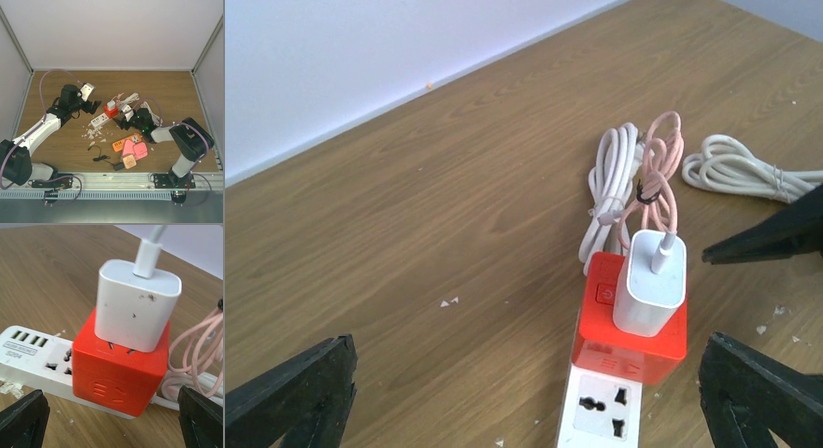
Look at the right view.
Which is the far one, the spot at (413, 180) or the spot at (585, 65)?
The spot at (585, 65).

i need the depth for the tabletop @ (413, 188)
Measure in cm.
38.1 centimetres.

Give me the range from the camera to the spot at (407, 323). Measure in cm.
30.1 centimetres.

